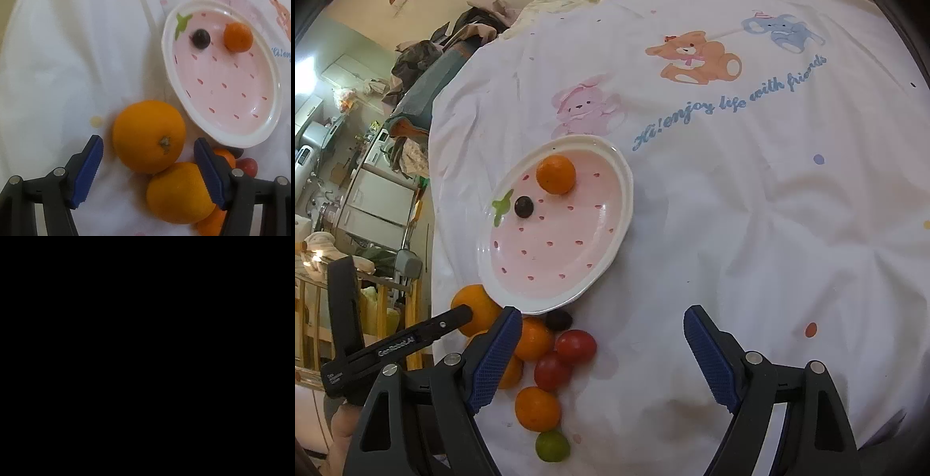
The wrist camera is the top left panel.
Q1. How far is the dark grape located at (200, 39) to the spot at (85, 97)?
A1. I'd say 0.147 metres.

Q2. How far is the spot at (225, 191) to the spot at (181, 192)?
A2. I'd say 0.052 metres.

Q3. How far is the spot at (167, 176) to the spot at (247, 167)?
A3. I'd say 0.101 metres.

